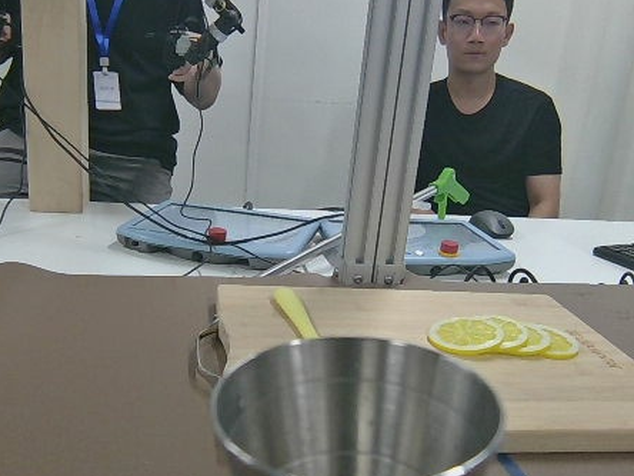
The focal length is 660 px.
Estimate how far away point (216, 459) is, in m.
0.39
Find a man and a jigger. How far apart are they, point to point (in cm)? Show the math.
Man: at (494, 130), depth ≈ 175.5 cm
Jigger: at (360, 442), depth ≈ 14.0 cm
Offset across the image ≈ 64.1 cm
Depth offset = 175.5 - 14.0 = 161.5 cm
Straight-line distance = sqrt(offset across the image^2 + depth offset^2) = sqrt(64.1^2 + 161.5^2) = 173.8 cm
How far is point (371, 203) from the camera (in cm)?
64.5
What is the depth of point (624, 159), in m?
2.41
